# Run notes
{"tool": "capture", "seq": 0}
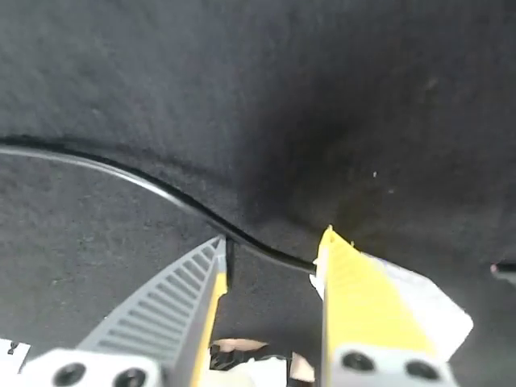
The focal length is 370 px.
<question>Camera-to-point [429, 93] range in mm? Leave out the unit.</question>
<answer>91</answer>
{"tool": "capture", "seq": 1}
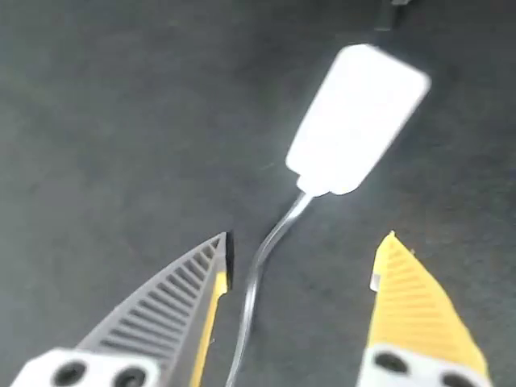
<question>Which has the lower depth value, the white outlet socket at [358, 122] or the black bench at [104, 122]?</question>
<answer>white outlet socket</answer>
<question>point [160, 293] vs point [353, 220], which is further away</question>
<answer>point [353, 220]</answer>
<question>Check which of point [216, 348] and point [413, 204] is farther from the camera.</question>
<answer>point [216, 348]</answer>
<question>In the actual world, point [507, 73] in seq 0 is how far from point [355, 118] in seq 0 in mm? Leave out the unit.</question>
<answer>35</answer>
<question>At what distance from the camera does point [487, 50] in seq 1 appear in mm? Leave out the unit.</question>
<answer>134</answer>
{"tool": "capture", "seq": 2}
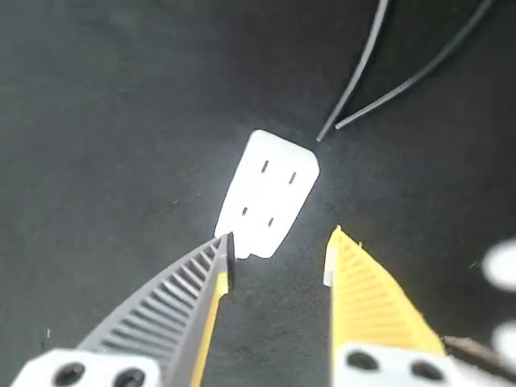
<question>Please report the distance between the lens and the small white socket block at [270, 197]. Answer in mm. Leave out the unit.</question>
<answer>164</answer>
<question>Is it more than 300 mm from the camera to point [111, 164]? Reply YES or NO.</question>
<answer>NO</answer>
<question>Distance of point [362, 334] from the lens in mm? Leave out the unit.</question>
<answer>86</answer>
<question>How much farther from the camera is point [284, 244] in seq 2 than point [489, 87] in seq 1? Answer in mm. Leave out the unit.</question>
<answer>44</answer>
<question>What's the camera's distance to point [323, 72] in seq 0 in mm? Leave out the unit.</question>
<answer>88</answer>
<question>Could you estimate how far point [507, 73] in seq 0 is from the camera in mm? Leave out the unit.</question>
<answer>86</answer>
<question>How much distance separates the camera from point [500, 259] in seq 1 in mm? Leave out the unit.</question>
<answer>153</answer>
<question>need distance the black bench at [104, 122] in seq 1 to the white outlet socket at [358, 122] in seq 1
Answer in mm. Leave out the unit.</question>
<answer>145</answer>
